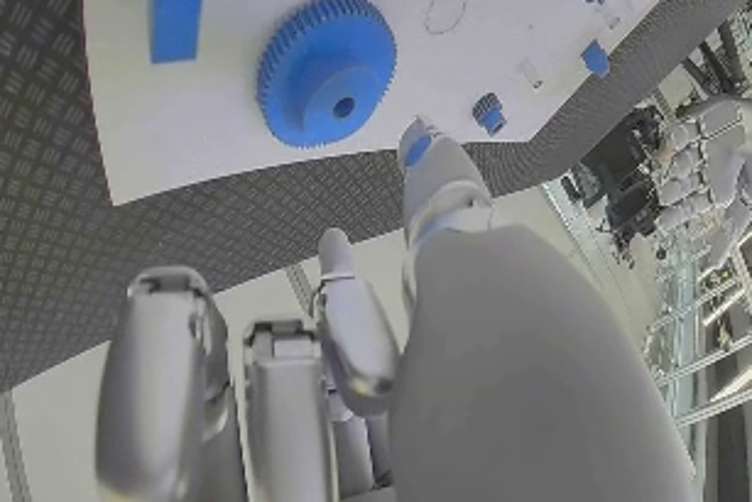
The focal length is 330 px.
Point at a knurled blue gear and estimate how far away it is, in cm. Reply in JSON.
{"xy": [329, 67], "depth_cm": 10.9}
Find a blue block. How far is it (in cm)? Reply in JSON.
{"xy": [172, 37], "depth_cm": 5.7}
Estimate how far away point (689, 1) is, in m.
0.265
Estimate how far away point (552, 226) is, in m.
1.321
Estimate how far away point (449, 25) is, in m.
0.150
